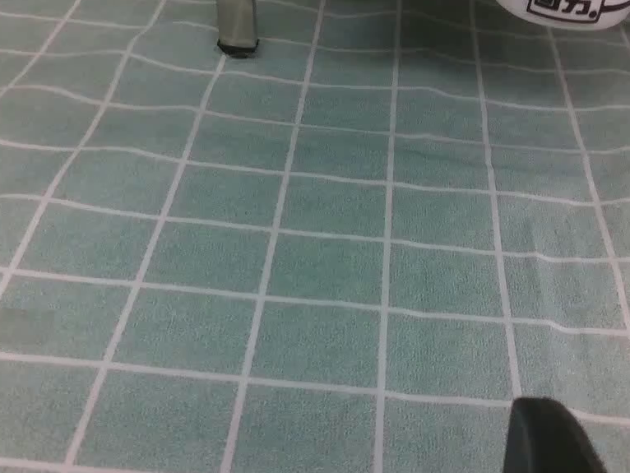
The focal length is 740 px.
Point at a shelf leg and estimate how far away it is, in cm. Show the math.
Location: (237, 8)
Edge pixels: (216, 13), (256, 11)
Apparent size = sqrt((256 - 216)^2 + (13 - 11)^2) = 40 px
Physical size: about 2.1 cm
Distance = focal length * physical size / apparent size = 740 * 2.1 / 40 = 38.9 cm
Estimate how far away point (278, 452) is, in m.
0.242
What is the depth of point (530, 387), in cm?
26.6
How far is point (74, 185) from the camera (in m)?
0.328
